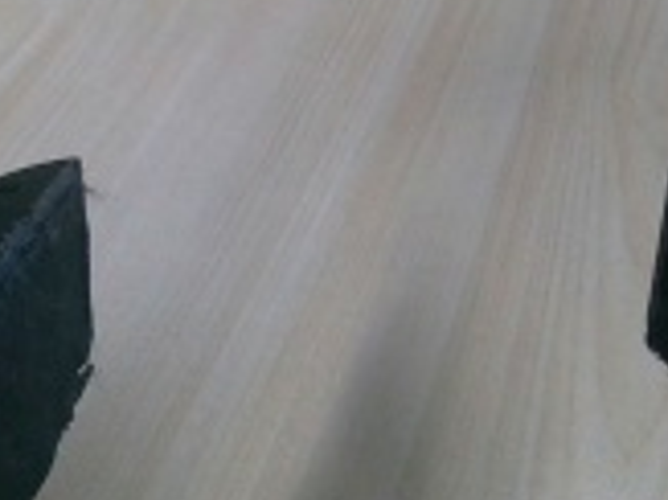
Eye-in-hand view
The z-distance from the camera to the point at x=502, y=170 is 21.3 centimetres.
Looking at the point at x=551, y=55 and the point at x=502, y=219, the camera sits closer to the point at x=502, y=219.
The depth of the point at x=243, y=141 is 21.0 centimetres.
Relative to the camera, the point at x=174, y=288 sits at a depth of 18.6 centimetres.
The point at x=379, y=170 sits 20.9 centimetres from the camera.
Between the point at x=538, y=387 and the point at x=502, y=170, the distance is 5.6 centimetres.
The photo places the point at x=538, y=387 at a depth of 18.2 centimetres.
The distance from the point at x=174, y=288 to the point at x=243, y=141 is 4.3 centimetres.
